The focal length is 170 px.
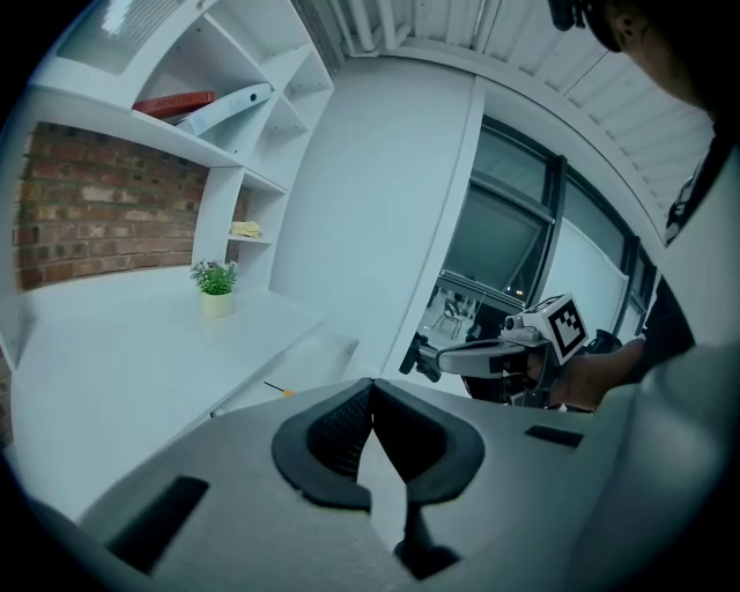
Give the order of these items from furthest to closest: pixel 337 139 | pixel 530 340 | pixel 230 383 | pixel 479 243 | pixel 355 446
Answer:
pixel 479 243 > pixel 337 139 > pixel 230 383 > pixel 530 340 > pixel 355 446

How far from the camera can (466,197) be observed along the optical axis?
1.217 meters

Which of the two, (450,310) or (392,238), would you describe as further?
(450,310)

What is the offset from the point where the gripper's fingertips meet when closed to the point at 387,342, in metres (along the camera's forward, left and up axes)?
(1.001, -0.104, -0.273)

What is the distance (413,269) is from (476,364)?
0.878m

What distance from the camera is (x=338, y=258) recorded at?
1043mm

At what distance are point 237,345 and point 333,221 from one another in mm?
849

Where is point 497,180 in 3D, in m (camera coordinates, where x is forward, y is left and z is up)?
(1.068, -1.009, 0.892)

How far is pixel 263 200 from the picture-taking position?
73.8 centimetres

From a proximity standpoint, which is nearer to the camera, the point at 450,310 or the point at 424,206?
the point at 424,206

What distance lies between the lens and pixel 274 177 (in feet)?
1.992

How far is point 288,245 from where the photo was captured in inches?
42.14

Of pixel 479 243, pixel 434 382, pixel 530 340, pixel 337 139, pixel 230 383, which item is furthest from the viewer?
pixel 479 243

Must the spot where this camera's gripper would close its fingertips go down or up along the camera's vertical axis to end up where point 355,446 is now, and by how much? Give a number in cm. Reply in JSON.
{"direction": "down", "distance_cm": 3.0}

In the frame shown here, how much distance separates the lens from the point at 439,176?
2.943ft

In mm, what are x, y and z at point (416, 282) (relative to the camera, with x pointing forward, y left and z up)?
(1024, -275, 61)

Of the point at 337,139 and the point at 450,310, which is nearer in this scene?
the point at 337,139

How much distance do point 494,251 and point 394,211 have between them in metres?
0.974

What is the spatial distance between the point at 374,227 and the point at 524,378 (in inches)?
38.59

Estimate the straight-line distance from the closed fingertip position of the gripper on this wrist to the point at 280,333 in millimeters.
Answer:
534

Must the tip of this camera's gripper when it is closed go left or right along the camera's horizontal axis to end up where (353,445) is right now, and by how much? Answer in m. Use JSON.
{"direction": "left", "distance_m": 0.017}

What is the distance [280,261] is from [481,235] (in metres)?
1.564

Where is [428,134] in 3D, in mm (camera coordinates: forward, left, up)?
(847, -362, 998)

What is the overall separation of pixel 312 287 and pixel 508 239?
1622 mm

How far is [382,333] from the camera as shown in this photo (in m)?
1.101

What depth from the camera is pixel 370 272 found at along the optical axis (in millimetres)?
1038

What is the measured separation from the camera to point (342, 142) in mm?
911
